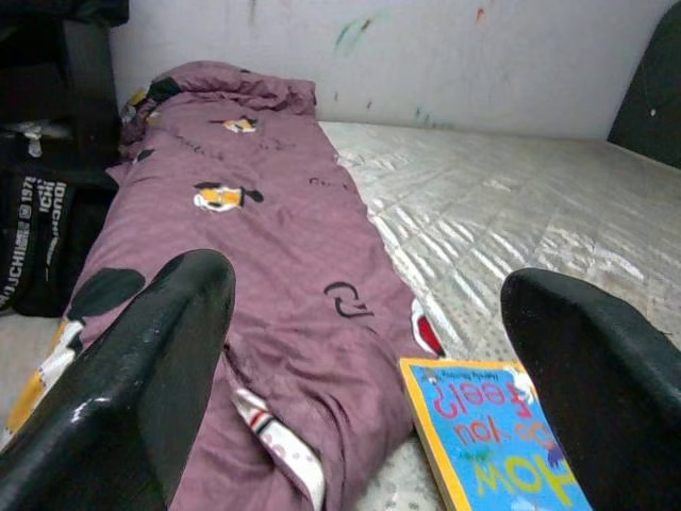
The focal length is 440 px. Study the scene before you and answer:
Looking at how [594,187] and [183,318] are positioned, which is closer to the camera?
[183,318]

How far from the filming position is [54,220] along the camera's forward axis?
3.070 feet

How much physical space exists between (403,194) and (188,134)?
0.505 m

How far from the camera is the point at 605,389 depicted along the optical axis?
0.067 meters

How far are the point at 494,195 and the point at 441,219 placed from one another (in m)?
0.241

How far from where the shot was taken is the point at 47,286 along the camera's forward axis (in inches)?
38.23

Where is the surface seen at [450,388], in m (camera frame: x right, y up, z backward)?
(0.106, -0.132, -0.427)

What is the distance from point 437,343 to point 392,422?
0.160m

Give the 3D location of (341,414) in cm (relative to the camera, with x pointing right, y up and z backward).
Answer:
(-0.2, -11.9, -32.1)

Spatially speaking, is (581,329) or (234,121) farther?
(234,121)

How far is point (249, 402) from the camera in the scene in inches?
13.19

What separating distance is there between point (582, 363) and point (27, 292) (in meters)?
1.175

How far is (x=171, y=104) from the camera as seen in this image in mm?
1180

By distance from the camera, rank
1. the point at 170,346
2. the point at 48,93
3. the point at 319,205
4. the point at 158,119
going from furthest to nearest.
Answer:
the point at 158,119
the point at 48,93
the point at 319,205
the point at 170,346

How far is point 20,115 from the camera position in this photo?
0.908m

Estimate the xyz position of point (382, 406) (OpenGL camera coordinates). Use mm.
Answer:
(31, -119, -340)

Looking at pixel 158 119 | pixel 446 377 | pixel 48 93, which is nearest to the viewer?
pixel 446 377

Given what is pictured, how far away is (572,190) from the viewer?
1124 mm

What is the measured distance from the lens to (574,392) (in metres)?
0.076

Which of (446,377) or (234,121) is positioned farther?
(234,121)

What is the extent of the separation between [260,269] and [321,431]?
28.7 cm

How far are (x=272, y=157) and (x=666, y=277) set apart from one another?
2.592ft

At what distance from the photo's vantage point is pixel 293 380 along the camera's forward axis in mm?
355
